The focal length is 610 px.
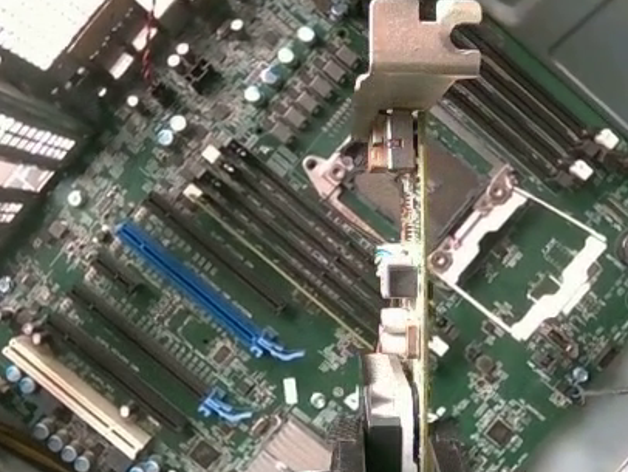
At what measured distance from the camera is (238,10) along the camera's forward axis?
0.32 meters

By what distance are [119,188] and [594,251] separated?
23.7 centimetres

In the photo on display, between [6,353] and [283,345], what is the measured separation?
139 millimetres

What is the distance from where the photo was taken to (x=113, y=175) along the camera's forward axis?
32.7 cm

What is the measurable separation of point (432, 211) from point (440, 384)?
0.303 feet

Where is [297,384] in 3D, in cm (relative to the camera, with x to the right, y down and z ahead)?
(-0.8, 7.9, 32.1)

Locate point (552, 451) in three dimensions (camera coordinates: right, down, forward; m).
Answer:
(0.135, 0.122, 0.331)

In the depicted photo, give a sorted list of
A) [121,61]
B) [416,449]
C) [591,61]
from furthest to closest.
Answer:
[121,61]
[591,61]
[416,449]

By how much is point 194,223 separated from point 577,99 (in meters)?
0.21

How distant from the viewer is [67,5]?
10.56 inches

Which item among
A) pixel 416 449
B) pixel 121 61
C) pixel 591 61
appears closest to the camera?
pixel 416 449

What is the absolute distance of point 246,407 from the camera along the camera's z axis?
0.32 meters

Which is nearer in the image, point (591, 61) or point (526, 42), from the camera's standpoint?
point (591, 61)

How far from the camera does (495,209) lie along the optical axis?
0.31m

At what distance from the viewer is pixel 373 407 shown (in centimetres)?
14.2

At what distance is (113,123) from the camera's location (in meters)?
0.33

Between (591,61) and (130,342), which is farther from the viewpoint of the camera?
(130,342)

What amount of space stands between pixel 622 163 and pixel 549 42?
0.229 feet

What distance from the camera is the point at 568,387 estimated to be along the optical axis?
0.995 ft

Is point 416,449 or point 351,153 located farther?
point 351,153

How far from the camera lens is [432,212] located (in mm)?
317

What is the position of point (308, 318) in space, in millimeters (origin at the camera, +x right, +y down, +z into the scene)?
(-2, 43, 321)

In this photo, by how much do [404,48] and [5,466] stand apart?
28.9 centimetres
